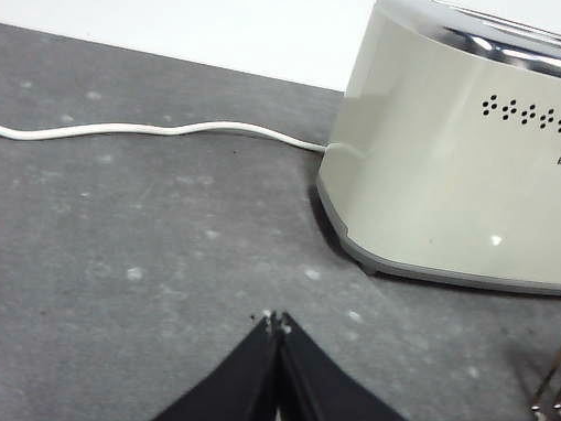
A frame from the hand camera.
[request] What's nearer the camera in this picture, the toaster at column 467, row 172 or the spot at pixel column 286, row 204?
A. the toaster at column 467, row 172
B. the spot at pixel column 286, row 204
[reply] A.
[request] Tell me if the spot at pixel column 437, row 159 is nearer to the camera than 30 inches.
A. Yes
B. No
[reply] A.
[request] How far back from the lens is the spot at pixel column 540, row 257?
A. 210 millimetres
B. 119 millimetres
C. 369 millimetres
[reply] C.
